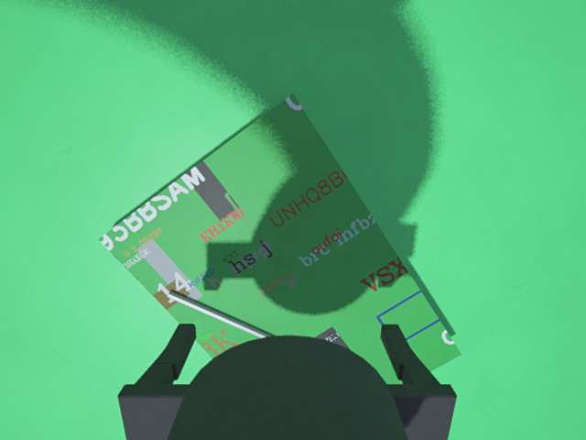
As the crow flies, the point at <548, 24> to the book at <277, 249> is 19.3 cm.
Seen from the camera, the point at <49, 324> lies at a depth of 21.0 cm.
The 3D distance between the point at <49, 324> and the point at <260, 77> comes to 21.3 cm.
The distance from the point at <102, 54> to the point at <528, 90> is 23.7 cm.
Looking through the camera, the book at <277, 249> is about 18.3 cm away.
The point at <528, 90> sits 17.7 cm from the camera.
